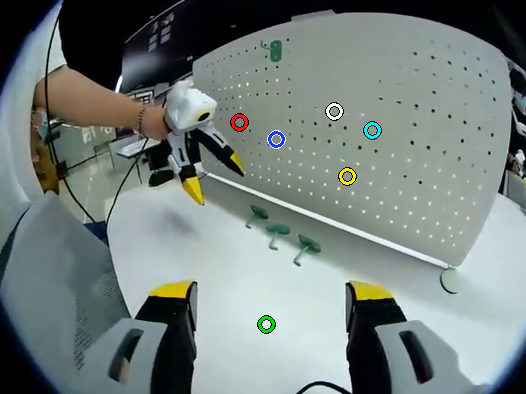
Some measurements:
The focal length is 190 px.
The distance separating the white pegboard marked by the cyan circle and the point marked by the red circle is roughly 28cm.
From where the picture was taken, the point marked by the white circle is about 25cm away.
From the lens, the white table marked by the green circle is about 18cm away.
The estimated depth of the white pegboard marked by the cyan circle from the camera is 22cm.
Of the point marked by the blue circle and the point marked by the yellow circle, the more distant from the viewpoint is the point marked by the blue circle.
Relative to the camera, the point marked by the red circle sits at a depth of 39cm.
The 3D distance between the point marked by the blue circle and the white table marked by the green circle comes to 31cm.
